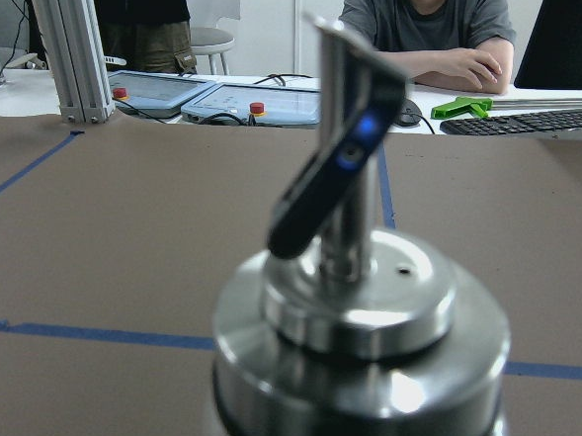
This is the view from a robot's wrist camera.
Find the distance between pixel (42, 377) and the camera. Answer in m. 0.271 meters
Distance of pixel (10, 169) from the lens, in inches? 20.3 inches
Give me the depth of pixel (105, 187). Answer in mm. 480 millimeters
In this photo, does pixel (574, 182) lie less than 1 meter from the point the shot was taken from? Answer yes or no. Yes
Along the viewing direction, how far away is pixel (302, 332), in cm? 13.3 centimeters
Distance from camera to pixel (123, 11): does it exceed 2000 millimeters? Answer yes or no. No
